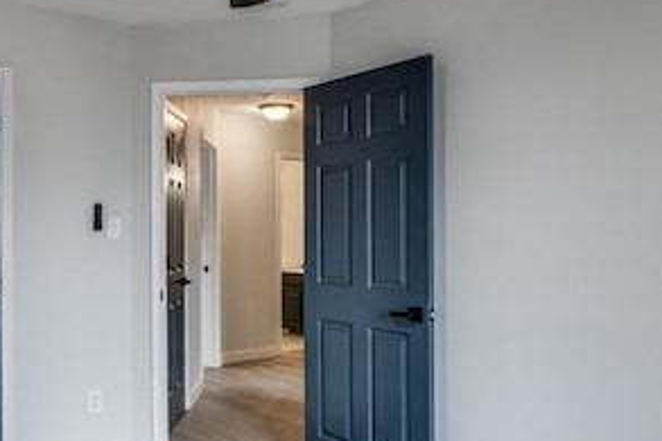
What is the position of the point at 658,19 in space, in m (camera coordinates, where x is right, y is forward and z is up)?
(1.12, 2.79, 0.70)

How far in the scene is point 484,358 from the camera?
10.8 ft

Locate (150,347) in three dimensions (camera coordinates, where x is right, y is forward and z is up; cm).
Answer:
(-101, 389, -70)

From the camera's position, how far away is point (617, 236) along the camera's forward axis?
2886mm

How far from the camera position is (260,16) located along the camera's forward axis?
3.88 metres

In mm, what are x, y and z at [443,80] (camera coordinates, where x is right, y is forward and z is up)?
(491, 3452, 640)

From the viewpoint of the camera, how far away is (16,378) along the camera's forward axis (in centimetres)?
342

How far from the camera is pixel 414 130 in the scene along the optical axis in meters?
3.32

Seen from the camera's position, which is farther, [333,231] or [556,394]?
[333,231]

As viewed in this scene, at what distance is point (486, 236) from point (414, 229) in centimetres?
30

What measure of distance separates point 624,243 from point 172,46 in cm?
242

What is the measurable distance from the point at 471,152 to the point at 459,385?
1.04m

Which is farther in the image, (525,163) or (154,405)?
(154,405)

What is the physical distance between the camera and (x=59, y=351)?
360cm

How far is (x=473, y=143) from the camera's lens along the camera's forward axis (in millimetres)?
3341

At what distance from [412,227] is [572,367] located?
0.86 m

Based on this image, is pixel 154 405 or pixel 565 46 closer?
pixel 565 46

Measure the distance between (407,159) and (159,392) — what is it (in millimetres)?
1859

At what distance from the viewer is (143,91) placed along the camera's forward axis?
153 inches

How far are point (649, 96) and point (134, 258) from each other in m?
2.54

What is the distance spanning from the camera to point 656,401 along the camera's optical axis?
9.10 feet
